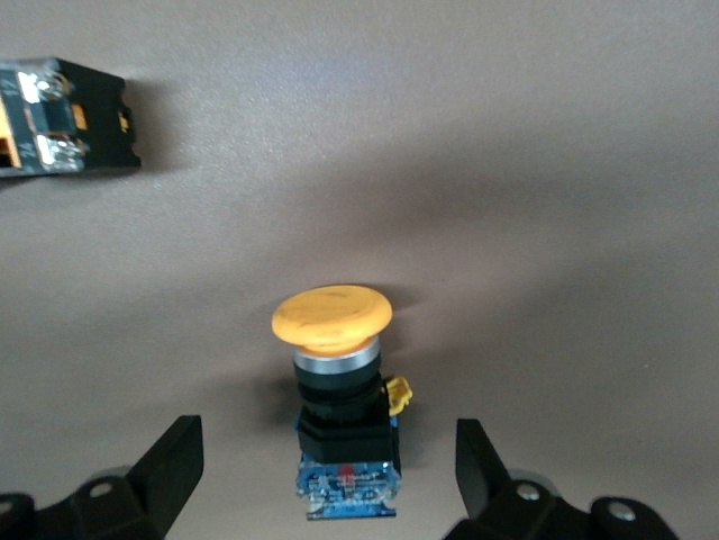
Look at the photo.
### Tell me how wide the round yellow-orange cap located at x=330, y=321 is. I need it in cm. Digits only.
3.7

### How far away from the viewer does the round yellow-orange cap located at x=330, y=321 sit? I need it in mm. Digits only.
130

